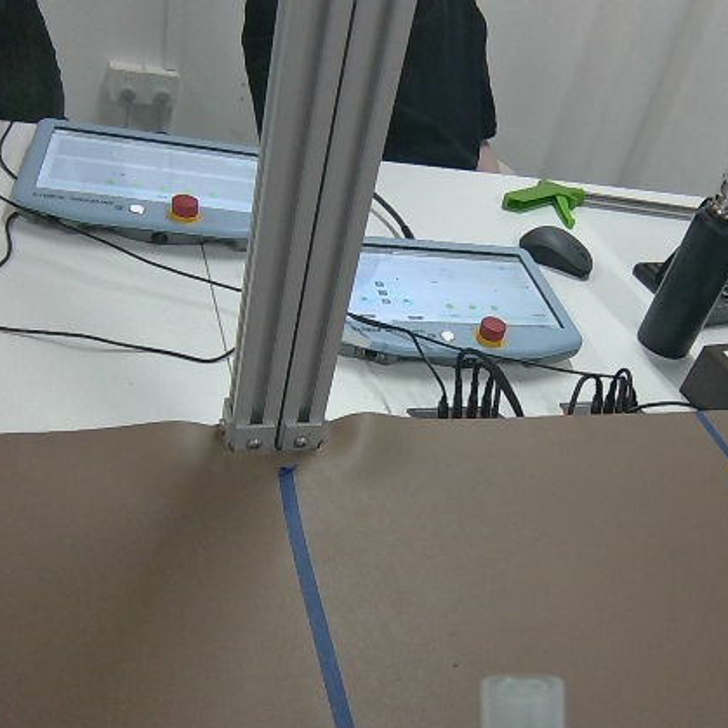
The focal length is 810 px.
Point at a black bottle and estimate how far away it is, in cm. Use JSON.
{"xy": [695, 273], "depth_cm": 96.1}
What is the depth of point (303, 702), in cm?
43.8
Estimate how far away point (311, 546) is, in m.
0.517
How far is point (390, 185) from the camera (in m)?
1.186
